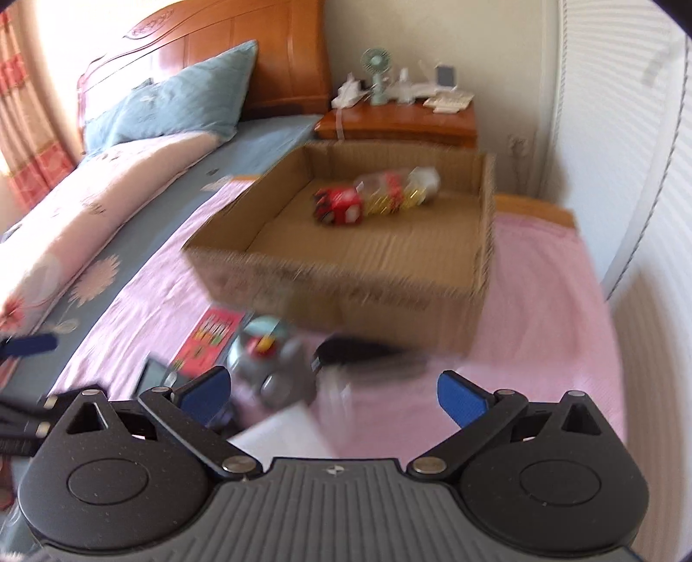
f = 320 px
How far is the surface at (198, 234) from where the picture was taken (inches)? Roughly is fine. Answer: 11 in
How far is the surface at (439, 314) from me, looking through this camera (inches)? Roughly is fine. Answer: 8 in
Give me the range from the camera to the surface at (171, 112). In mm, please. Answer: 886 mm
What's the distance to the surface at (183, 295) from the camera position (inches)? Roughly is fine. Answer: 13 in
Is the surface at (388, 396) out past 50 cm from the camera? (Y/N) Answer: N
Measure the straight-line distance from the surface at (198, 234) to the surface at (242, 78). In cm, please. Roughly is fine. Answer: 97 cm
